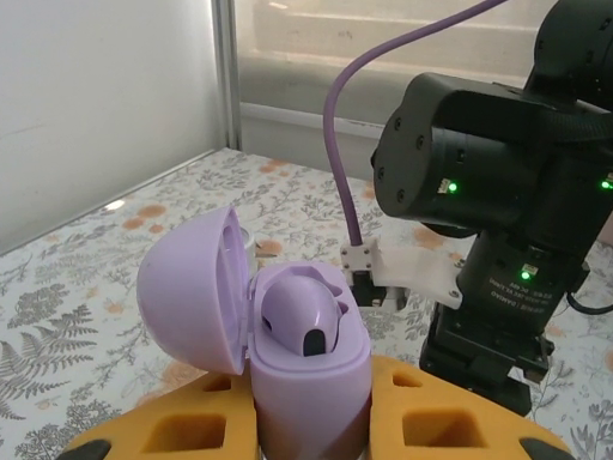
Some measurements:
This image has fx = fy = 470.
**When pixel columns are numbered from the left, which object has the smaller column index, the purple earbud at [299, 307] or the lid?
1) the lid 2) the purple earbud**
1

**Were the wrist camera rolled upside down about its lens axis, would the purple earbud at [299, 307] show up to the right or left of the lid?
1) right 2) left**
2

